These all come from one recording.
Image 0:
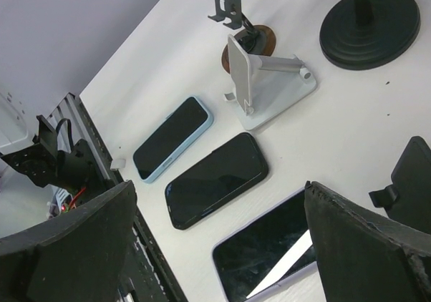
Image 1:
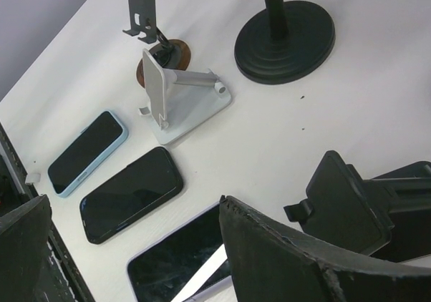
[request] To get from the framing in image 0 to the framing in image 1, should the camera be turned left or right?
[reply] Right
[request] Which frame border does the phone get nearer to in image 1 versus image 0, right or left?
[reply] Left
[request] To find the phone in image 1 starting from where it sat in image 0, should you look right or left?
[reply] Left
